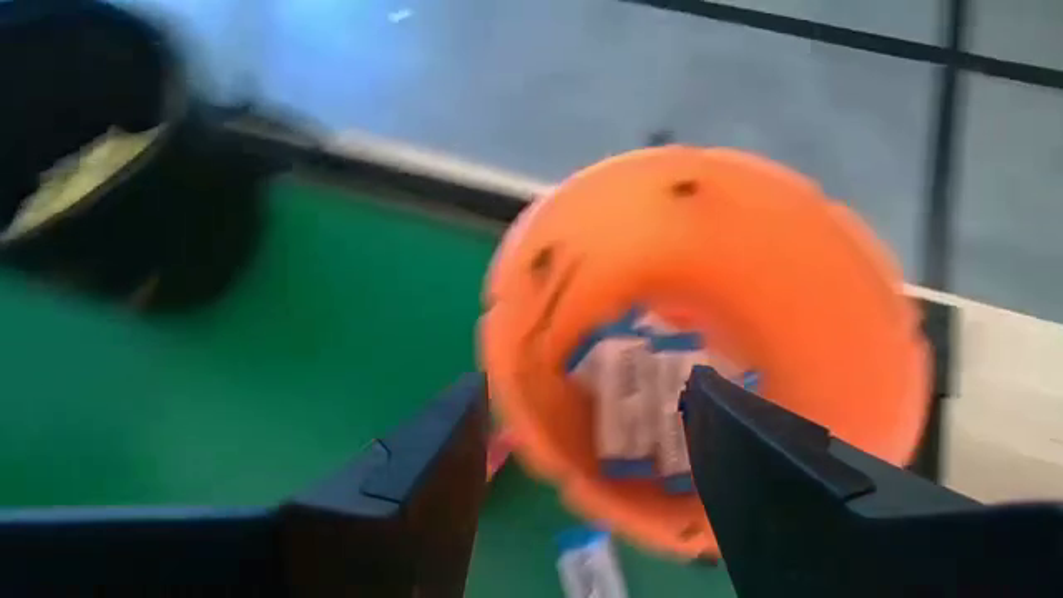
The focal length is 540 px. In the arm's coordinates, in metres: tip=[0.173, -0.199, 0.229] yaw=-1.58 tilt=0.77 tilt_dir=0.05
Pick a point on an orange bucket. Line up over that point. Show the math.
Orange bucket: at (695, 233)
Where the gripper would land: (579, 485)
Error right in the image ≈ 0.066 m
Error up in the image ≈ 0.126 m
Image right, in the arm's axes = (cos(yaw), sin(yaw)) = (cos(-1.58), sin(-1.58)) = (-0.009, -1.000)
Image up, in the arm's axes = (-sin(yaw), cos(yaw)) = (1.000, -0.009)
Move = error right · image right + error up · image up = 0.066 · (-0.009, -1.000) + 0.126 · (1.000, -0.009) = (0.125, -0.067) m
Target = tip + move = (0.173, -0.199) + (0.125, -0.067) = (0.298, -0.266) m
Distance to move = √(0.125² + (-0.067)²) = 0.142 m
Lined up before moving (within 0.02 m)? 0.142 ≥ 0.02, so no
